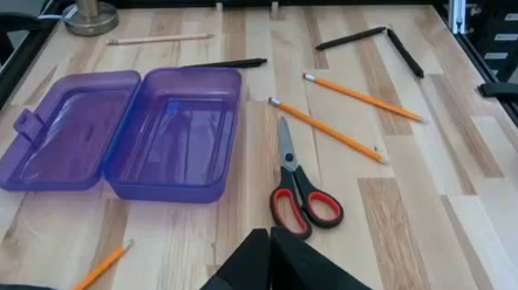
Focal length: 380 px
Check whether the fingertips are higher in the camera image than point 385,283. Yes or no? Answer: Yes.
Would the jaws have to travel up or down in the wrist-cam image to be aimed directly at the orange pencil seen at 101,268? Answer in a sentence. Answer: Shift down, then it points at the orange pencil seen at 101,268.
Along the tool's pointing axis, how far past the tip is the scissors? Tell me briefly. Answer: 0.323 metres more.
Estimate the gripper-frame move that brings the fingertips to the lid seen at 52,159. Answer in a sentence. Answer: Move 0.248 metres to the left, 0.085 metres down and 0.364 metres forward.
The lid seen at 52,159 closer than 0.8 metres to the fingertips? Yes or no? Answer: Yes.
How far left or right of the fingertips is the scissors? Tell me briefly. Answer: About 0.055 metres to the right, I think.
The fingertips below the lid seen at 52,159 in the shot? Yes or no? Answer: Yes.
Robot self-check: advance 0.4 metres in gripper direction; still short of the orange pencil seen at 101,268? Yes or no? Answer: No.
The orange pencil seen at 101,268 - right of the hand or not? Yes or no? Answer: No.
